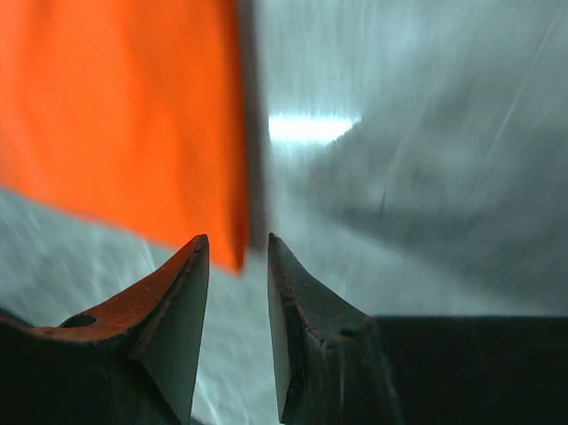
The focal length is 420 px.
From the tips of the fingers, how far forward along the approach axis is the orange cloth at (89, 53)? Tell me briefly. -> 7cm more.
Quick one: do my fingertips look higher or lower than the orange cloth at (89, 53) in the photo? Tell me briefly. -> The fingertips are lower in the photo.
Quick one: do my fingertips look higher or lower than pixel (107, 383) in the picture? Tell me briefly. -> In the picture, the fingertips appear higher than pixel (107, 383).
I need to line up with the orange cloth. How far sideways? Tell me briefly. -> It's 6cm to the left.
